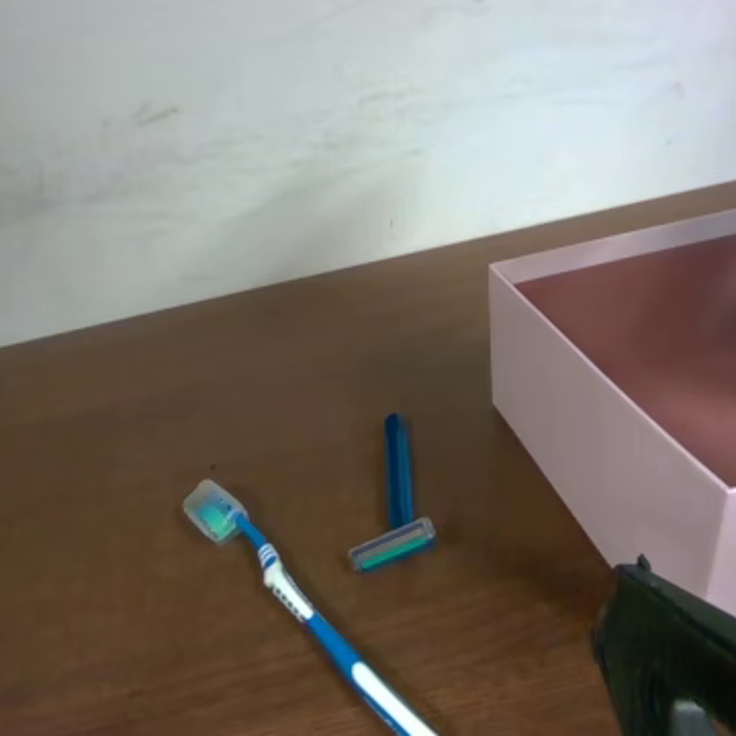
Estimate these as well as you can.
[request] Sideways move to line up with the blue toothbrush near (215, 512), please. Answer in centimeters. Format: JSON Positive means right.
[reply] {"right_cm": -3.6}
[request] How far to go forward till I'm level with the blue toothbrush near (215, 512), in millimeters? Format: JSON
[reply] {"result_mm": 214}
